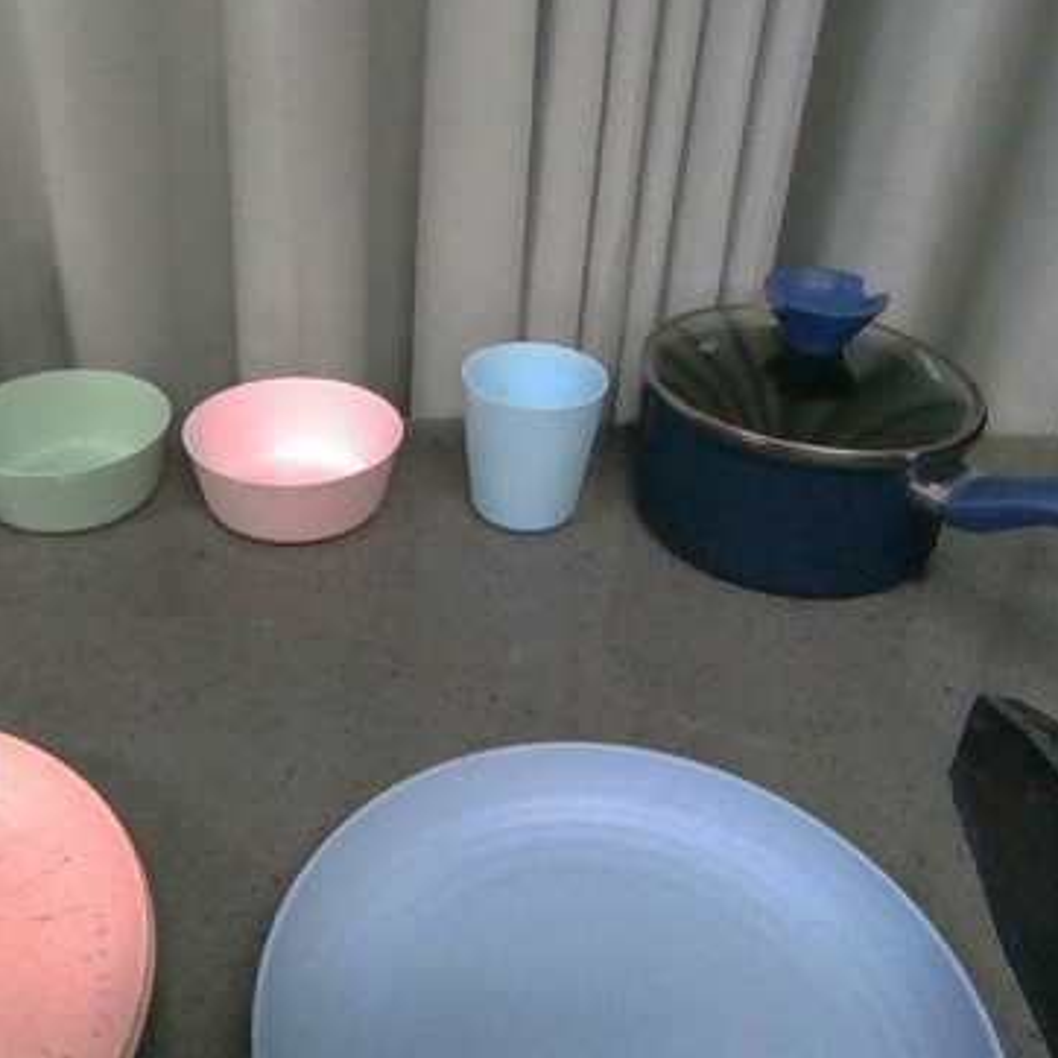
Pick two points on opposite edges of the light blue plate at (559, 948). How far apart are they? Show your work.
Actual size ≈ 21.9 cm
Edge pixels: (267, 948), (948, 948)
Size in pixels = 948 - 267 = 681 px
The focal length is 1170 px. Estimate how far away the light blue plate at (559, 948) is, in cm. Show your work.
Depth = focal length * actual size / size in pixels = 1170 * 21.9 / 681 = 37.6 cm
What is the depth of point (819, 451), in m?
0.530
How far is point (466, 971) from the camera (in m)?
0.387
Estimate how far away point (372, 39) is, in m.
0.630
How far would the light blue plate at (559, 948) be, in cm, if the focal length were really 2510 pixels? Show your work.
Depth = focal length * actual size / size in pixels = 2510 * 21.9 / 681 = 80.7 cm
